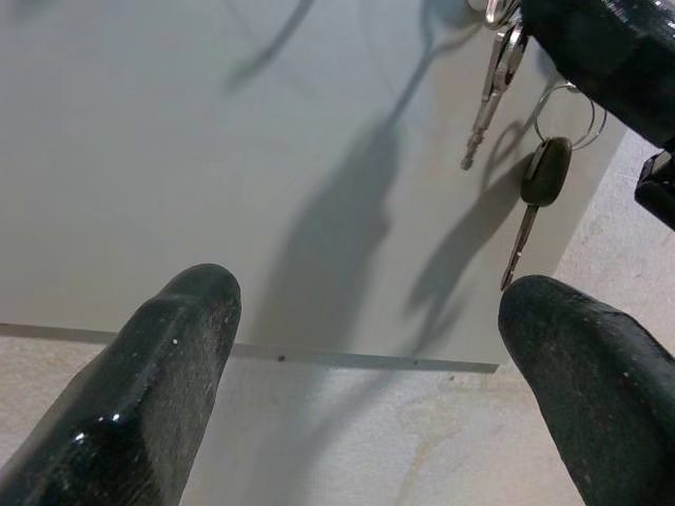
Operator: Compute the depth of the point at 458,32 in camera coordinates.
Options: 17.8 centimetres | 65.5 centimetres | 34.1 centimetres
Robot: 17.8 centimetres
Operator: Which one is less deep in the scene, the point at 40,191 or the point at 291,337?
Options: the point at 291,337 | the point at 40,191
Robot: the point at 40,191
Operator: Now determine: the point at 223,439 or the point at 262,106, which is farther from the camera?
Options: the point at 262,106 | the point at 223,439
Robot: the point at 223,439
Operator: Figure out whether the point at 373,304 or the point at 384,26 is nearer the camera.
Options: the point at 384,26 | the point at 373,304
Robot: the point at 384,26
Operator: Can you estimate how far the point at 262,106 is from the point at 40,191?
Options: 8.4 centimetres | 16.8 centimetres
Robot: 8.4 centimetres
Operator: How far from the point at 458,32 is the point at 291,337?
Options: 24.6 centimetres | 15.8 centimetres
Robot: 15.8 centimetres
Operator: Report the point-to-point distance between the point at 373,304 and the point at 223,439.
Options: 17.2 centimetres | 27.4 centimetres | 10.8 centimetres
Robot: 10.8 centimetres
